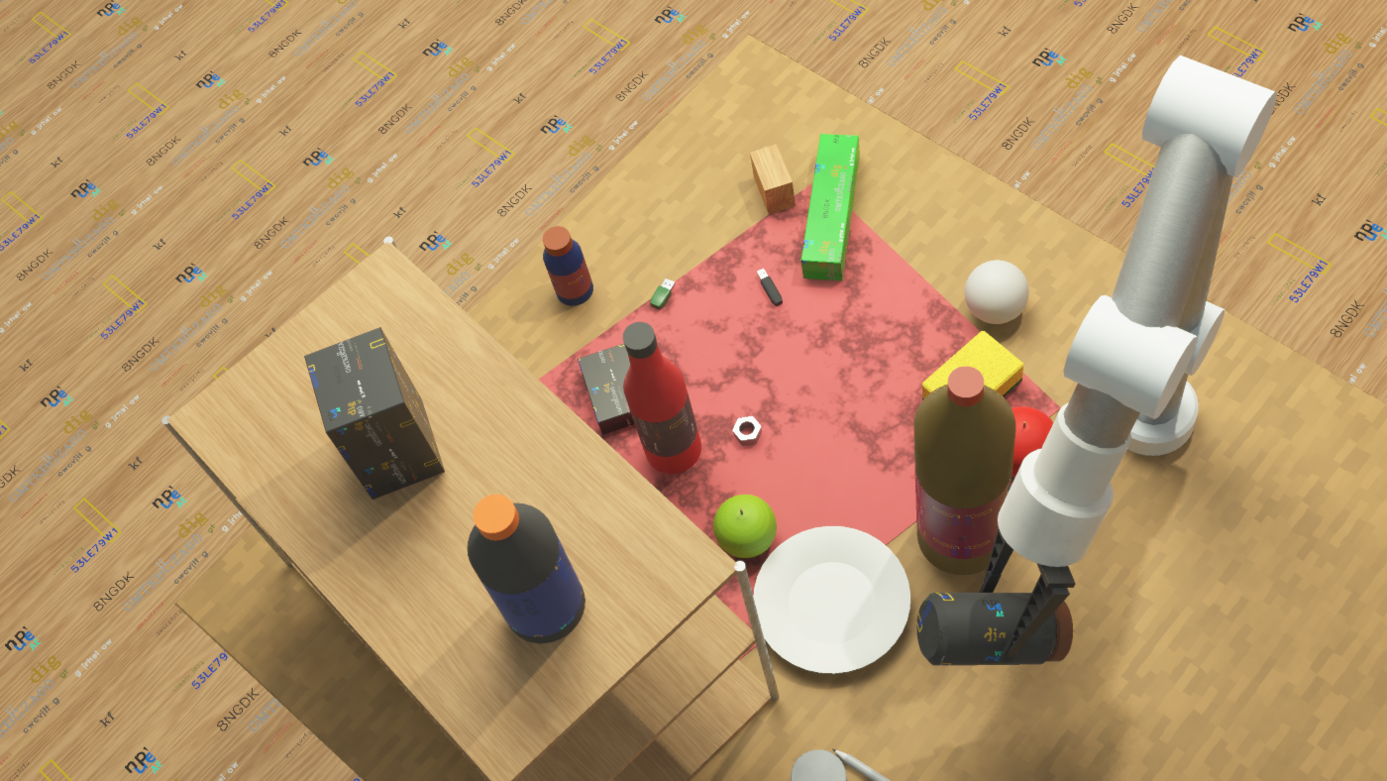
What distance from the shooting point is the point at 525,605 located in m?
1.234

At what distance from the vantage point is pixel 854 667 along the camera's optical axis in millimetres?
1579

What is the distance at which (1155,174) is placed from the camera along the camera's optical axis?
1.214 m

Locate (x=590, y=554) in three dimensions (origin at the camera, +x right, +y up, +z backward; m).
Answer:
(-0.083, -0.132, -1.337)

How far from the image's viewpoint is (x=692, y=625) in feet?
4.802

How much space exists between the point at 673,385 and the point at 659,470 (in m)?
0.155

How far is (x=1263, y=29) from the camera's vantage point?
8.850ft

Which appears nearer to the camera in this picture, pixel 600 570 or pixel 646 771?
pixel 600 570

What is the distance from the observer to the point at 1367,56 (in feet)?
8.676

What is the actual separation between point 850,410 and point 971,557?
0.223 meters

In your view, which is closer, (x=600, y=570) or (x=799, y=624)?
(x=600, y=570)

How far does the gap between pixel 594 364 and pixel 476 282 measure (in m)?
0.934

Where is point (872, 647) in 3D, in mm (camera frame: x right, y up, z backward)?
(171, -246, -1590)

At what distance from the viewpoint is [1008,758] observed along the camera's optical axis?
1537 mm

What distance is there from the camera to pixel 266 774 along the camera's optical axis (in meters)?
2.301

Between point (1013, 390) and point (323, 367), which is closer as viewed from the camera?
point (323, 367)

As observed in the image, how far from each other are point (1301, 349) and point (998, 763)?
3.729 feet
